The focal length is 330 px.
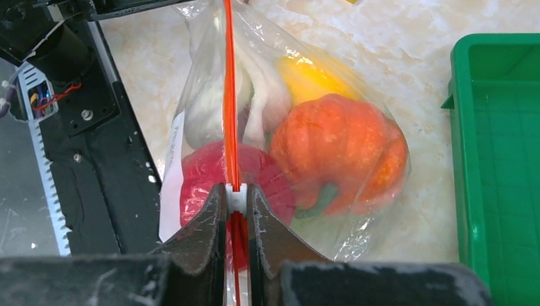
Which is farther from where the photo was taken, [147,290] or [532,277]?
[532,277]

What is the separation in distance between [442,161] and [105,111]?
37.6 cm

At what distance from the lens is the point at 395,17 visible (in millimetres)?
388

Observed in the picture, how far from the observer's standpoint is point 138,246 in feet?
1.120

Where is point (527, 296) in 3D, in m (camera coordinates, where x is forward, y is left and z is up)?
(0.289, -0.212, -0.118)

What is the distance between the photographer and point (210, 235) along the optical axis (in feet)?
0.285

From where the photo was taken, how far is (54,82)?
40.6 cm

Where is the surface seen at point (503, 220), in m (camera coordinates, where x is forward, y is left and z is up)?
(0.308, -0.208, -0.060)

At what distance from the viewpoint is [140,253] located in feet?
1.112

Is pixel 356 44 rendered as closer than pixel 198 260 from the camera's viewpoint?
No

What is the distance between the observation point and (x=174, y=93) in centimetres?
39.6

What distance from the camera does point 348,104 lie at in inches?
7.78

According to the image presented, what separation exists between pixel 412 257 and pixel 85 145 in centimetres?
37.3

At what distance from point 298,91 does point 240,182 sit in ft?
0.273

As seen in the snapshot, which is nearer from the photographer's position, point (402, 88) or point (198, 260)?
point (198, 260)

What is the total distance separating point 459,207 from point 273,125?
0.206 meters

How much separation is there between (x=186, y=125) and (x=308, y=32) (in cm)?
27.5

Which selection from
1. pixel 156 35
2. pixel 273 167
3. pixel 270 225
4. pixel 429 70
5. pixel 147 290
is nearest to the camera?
pixel 147 290

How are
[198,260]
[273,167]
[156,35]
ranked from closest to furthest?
[198,260]
[273,167]
[156,35]

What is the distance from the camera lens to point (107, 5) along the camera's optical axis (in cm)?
20.0

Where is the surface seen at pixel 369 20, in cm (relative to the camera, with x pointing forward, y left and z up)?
(39.1, -11.5, 15.5)

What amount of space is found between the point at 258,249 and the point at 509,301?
308 millimetres

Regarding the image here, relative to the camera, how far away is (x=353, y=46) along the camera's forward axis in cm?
38.3
